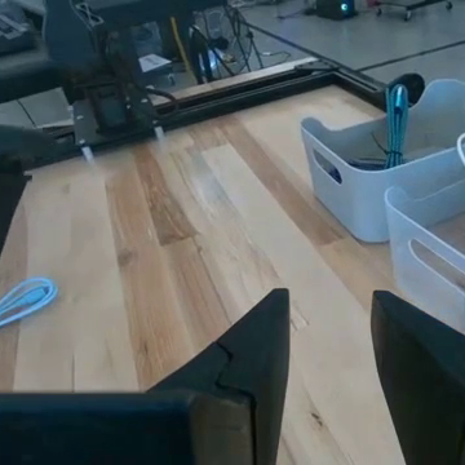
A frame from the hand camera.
Viewed through the wrist-mounted camera, the white bin at column 459, row 109 is displaced vertically from the gripper's boresight by 2.4 centimetres up.
The horizontal offset in the image from the tool tip to the white bin at column 459, row 109 is 17.0 centimetres to the right.
Along the gripper's pointing direction, the white bin at column 459, row 109 lies ahead of the fingertips by 38.4 centimetres.
